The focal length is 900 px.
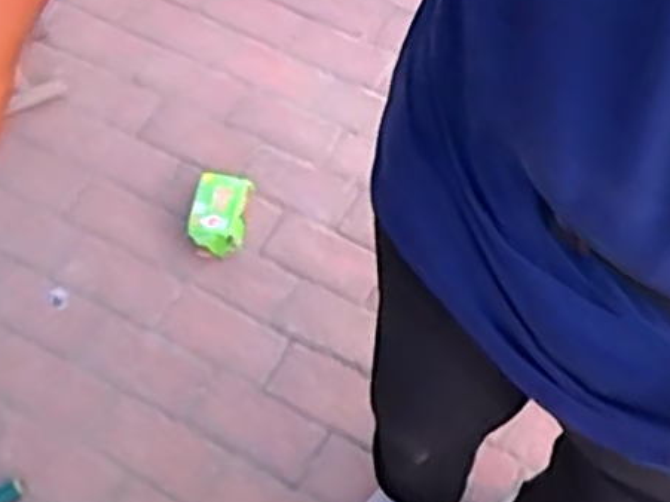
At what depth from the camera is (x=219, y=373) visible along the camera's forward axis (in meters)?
1.33

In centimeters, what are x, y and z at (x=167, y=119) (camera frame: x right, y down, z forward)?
(-29.9, -23.4, 159.5)

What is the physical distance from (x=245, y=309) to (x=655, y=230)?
3.720 ft

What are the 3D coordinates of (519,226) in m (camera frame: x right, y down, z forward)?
(0.084, -0.011, 0.407)

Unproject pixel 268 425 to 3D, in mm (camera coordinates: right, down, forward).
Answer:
(-97, 253, 1294)

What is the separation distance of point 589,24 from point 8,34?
177 mm

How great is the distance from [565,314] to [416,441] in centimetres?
43.5

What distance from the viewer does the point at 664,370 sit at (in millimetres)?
412

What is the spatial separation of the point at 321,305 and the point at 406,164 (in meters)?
0.86

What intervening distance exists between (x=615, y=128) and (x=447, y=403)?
0.55m

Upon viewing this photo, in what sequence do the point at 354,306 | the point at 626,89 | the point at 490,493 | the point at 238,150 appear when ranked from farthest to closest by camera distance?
the point at 238,150, the point at 354,306, the point at 490,493, the point at 626,89

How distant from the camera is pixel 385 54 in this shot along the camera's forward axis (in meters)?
1.55

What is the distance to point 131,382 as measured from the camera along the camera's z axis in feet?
4.32

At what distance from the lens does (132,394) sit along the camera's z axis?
1308 millimetres

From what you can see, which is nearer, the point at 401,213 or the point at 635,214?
the point at 635,214

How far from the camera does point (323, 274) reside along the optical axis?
1408mm

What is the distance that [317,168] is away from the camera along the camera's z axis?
1421 mm

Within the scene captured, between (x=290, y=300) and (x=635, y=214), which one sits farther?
(x=290, y=300)

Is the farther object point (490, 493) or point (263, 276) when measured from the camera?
point (263, 276)

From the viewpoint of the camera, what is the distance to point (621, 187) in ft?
0.91

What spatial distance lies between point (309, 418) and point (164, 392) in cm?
21.8

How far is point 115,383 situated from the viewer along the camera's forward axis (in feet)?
4.30

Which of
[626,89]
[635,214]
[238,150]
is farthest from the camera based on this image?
[238,150]
